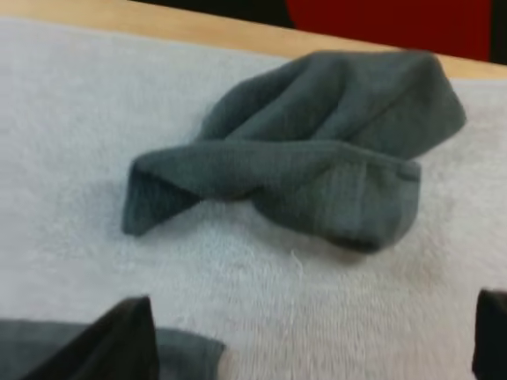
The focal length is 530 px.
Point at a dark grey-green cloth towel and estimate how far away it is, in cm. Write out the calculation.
Pixel: (313, 140)
Opposite edges: (289, 227), (301, 58)
Size in pixels = √((301 − 289)² + (227 − 58)²) = 169 px
Physical size ≈ 12.1 cm
Depth = focal length × physical size ÷ size in pixels = 530 × 12.1 ÷ 169 = 37.9 cm
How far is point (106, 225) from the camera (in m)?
0.357
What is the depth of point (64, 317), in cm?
32.8
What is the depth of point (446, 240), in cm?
38.2
